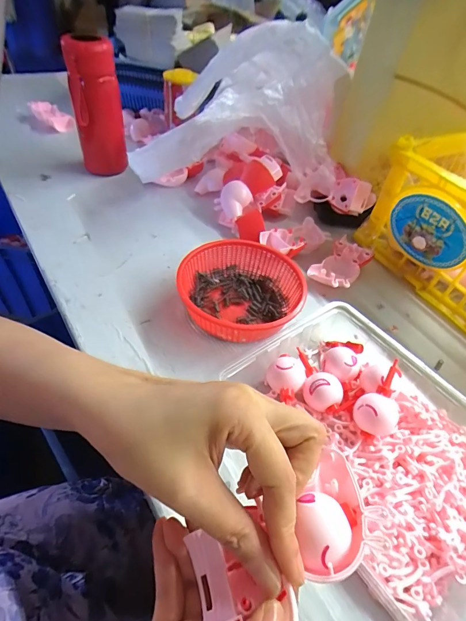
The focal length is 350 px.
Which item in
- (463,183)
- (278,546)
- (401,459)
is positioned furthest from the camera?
(463,183)

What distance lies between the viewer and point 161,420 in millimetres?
172

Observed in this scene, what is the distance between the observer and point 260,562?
159mm

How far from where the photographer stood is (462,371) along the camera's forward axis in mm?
378

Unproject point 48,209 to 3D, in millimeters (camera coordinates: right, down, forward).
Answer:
(-270, -147, 505)

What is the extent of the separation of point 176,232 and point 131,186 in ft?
0.50

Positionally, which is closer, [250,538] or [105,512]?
[250,538]

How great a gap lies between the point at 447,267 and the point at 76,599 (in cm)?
54.4

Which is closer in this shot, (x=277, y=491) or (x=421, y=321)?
(x=277, y=491)

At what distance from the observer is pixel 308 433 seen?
187mm

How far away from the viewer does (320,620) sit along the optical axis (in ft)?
0.73

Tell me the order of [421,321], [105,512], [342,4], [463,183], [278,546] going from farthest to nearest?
[342,4] > [105,512] > [421,321] > [463,183] > [278,546]

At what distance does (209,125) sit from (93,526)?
543 millimetres

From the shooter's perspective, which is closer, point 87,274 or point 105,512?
point 87,274

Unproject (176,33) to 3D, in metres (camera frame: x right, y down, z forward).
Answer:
(-0.121, -0.591, 0.738)

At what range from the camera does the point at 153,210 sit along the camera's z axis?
1.716ft

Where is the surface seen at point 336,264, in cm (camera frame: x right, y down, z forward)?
(13.6, -6.0, 45.2)

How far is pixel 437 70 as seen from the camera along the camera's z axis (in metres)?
0.42

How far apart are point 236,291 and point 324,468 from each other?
0.786 feet

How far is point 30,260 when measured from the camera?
1099 millimetres

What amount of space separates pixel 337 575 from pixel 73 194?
0.57m

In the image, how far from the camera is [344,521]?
0.18m

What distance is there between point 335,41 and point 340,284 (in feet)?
2.94
